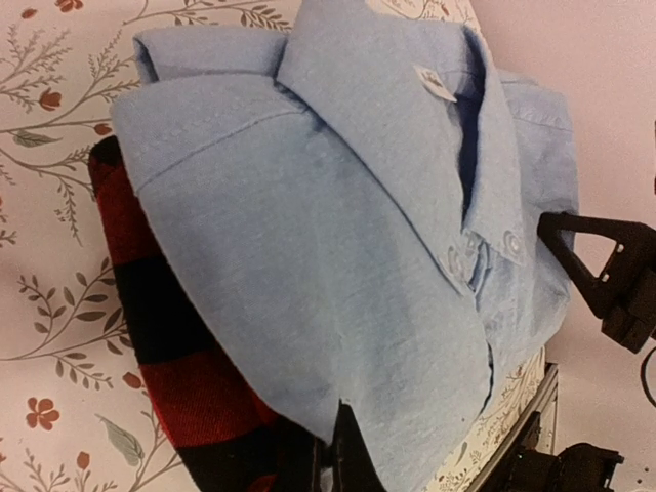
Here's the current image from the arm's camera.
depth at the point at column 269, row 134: 9.4 centimetres
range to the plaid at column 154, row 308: 11.1 centimetres
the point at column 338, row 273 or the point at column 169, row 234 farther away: the point at column 338, row 273
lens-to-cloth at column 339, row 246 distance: 10.6 centimetres
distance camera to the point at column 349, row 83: 11.0 centimetres
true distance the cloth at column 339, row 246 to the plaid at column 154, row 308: 6.8 centimetres
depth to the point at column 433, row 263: 12.7 centimetres
